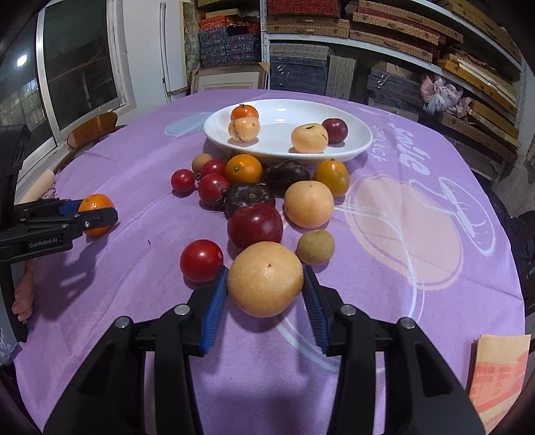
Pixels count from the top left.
spatial distance the white plate at [279, 116] to the red tomato at [201, 257] (inches)	13.1
required jaw opening for the pale yellow fruit at [264, 280] (inches)	1.6
the pale orange round fruit at [95, 201] compared to the white plate at [279, 116], nearer	pale orange round fruit
